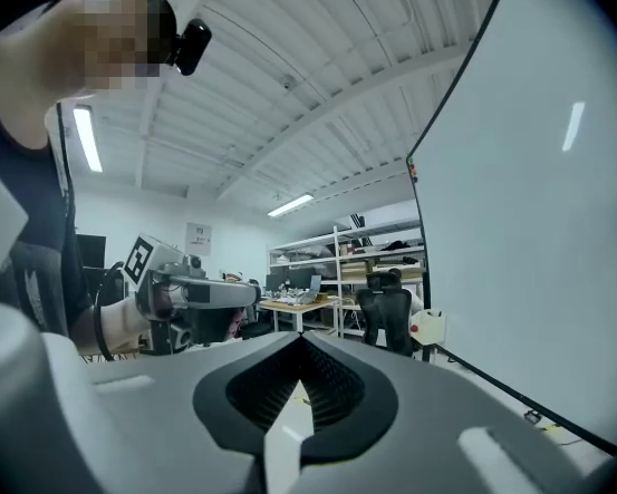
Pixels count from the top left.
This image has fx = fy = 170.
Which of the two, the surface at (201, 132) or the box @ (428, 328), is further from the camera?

surface at (201, 132)

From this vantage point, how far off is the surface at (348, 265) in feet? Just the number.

8.9

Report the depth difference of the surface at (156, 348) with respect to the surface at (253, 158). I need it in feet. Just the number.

-6.8

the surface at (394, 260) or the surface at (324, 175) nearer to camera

surface at (394, 260)

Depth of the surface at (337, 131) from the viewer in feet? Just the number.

6.2

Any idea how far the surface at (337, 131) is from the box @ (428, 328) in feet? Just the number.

7.3

